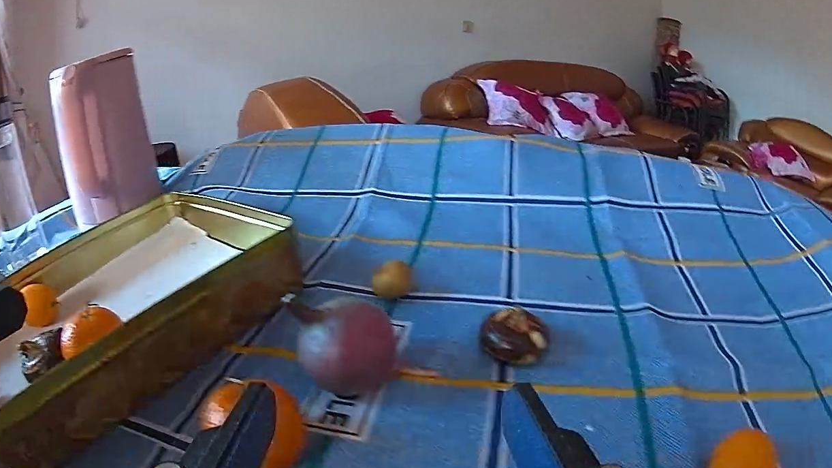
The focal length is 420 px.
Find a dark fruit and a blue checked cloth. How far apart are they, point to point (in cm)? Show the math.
Dark fruit: at (515, 335), depth ≈ 21.6 cm
Blue checked cloth: at (619, 247), depth ≈ 31.9 cm
Gap across the image ≈ 14.3 cm
Depth gap = 31.9 - 21.6 = 10.3 cm
Straight-line distance = √(gap across the image² + depth gap²) = √(14.3² + 10.3²) = 17.6 cm
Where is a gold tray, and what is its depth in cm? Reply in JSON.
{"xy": [123, 349], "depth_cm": 18.8}
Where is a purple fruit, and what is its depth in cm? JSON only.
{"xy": [348, 344], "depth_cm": 19.0}
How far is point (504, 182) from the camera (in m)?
0.398
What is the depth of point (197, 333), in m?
0.230
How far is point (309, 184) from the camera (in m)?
0.453
